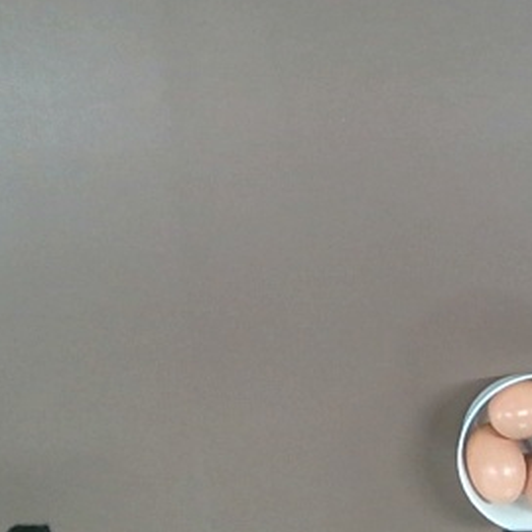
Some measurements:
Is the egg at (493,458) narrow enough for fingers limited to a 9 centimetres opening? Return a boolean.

True

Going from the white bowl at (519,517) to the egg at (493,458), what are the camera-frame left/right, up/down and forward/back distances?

2 centimetres left, 4 centimetres up and 1 centimetre back.

